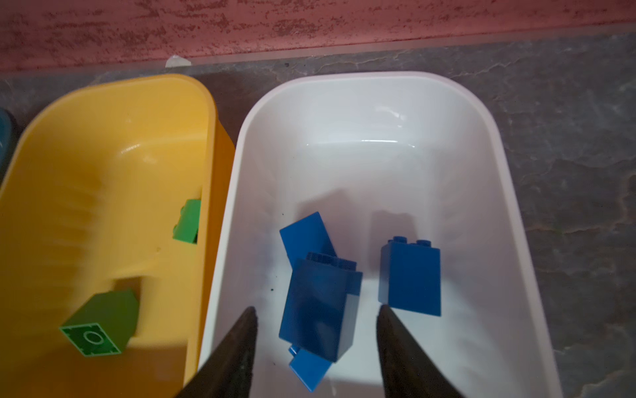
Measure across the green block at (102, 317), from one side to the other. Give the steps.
Real span ~ 4.4 cm
Edge pixels: (87, 301), (126, 343)
Span in pixels = sqrt((126 - 87)**2 + (343 - 301)**2) = 57 px
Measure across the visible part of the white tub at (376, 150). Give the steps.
Real span ~ 16.3 cm
Edge pixels: (221, 235), (524, 235)
Span in pixels = 524 - 221 = 303 px
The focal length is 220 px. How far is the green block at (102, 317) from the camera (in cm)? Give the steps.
Depth = focal length * real span / span in pixels = 220 * 4.4 / 57 = 17.0 cm
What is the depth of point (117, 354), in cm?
17.7
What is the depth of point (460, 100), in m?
0.145
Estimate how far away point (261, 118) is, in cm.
16.1
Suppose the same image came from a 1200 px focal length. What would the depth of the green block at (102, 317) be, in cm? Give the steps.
Depth = focal length * real span / span in pixels = 1200 * 4.4 / 57 = 92.6 cm
